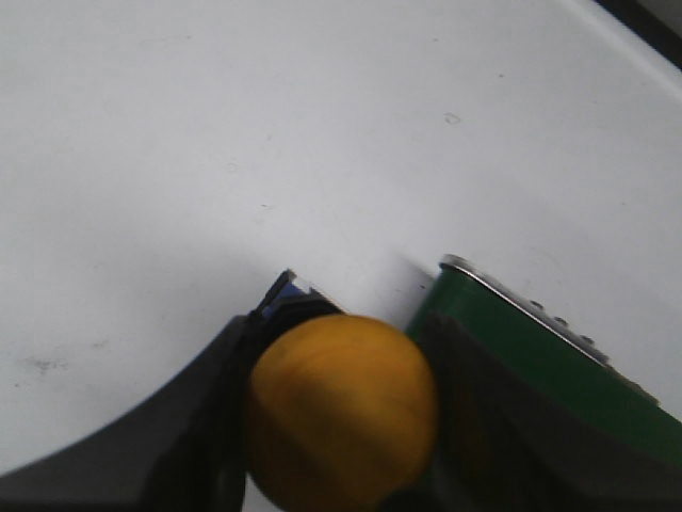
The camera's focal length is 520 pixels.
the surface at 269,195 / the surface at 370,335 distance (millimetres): 190
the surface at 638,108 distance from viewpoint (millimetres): 326
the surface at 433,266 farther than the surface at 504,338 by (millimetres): 73
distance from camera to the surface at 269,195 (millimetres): 282
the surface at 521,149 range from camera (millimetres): 310
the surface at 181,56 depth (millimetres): 281
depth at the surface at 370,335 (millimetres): 102
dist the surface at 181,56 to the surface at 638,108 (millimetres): 273
